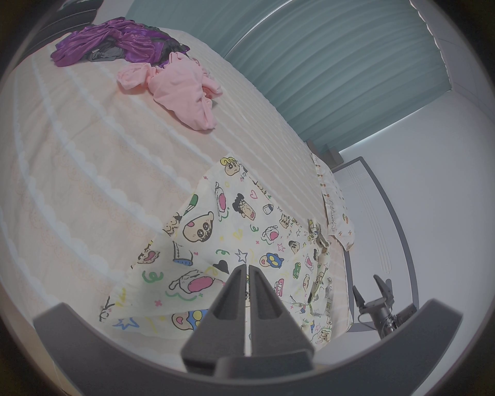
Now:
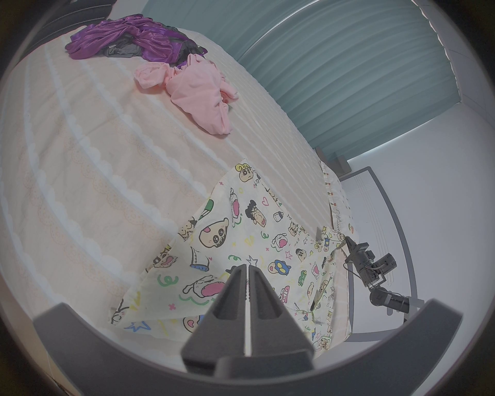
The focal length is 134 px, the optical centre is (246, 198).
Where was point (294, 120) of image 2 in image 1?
[283, 113]
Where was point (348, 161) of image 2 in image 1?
[340, 152]
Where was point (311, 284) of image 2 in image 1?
[306, 276]
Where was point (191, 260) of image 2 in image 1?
[174, 255]
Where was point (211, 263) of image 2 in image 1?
[195, 258]
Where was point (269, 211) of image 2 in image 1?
[258, 203]
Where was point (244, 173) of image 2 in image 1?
[230, 167]
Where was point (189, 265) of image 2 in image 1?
[172, 259]
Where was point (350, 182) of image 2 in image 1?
[343, 173]
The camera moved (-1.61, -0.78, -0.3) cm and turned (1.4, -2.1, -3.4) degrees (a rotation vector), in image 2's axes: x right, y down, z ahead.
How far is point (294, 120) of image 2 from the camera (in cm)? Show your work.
In image 1: (283, 113)
Lens distortion: too large to triangulate
Depth by eye ≈ 128.1 cm
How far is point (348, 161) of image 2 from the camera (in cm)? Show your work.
In image 1: (340, 152)
Lens distortion: too large to triangulate
Depth by eye ≈ 139.2 cm
